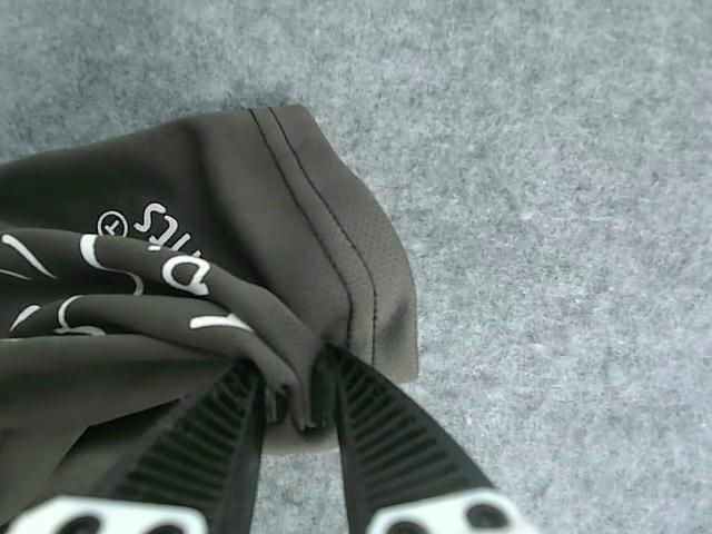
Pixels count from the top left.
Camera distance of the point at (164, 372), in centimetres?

13.1

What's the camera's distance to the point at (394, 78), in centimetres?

18.8

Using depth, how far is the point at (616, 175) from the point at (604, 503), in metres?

0.123

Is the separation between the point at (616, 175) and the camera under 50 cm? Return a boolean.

True

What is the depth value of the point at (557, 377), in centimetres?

18.9

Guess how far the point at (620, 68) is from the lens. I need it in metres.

0.184

